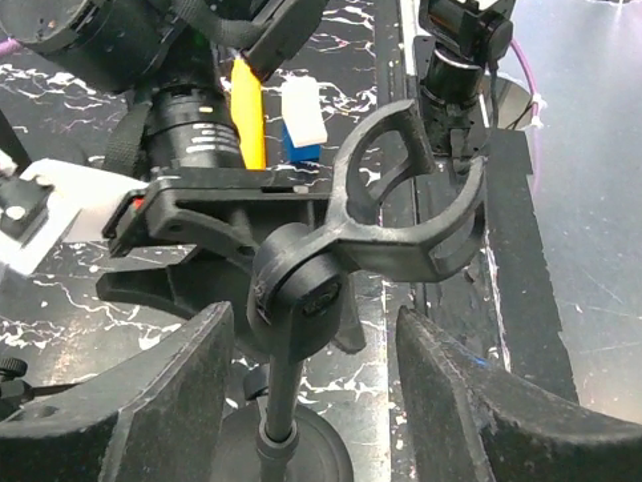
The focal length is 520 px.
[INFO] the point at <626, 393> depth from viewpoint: 42.3 cm
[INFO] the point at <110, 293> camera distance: 27.4 cm
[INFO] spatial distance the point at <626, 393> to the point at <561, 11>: 54.3 cm
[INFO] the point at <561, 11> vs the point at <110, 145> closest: the point at <110, 145>
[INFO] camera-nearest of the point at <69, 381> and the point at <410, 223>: the point at <69, 381>
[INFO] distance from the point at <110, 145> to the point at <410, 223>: 31.7 cm
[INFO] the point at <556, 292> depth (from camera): 47.2 cm
